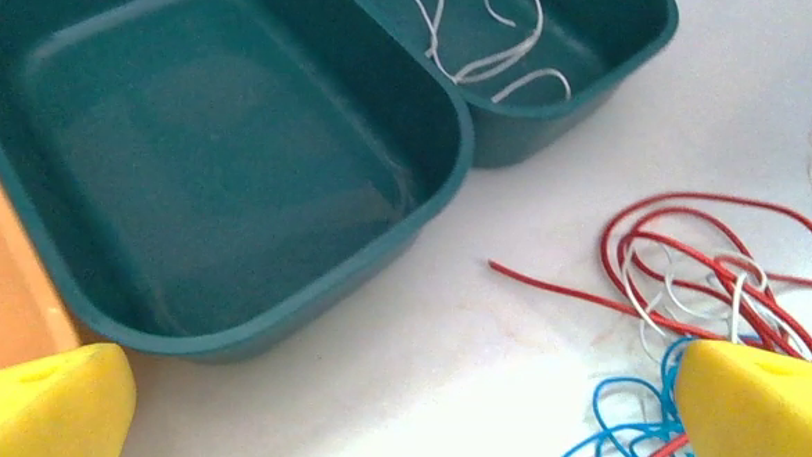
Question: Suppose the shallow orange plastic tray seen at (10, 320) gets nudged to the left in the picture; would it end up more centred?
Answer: no

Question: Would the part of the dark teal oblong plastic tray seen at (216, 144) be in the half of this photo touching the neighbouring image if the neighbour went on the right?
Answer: no

